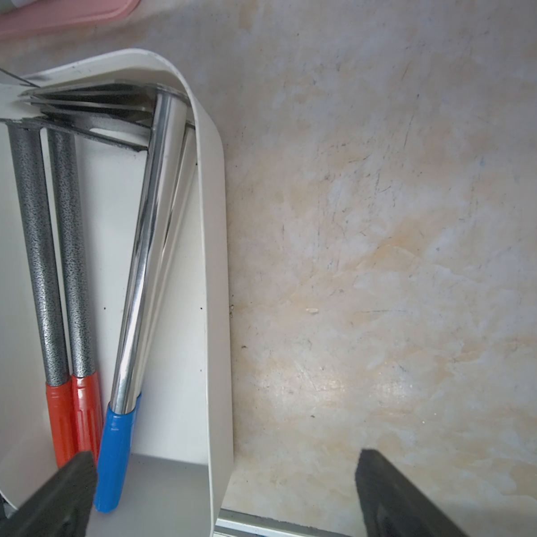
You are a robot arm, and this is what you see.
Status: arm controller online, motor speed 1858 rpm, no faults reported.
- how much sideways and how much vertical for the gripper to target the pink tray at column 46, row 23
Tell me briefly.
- 17.9 centimetres to the left and 16.7 centimetres up, roughly.
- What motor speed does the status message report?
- The reported motor speed is 1858 rpm.
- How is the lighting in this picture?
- Fairly even, with small glare spots
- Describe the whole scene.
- A white open container on the left holds metal tools, some with red grips and some with blue grips. It sits on a beige, marble-patterned surface that is mostly bare on the right. Dark gripper fingers show at the bottom, and part of a pink object is at the top left.
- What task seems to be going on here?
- The gripper may be about to pick a tool out of the container or put something in it, but it isn't clear which.
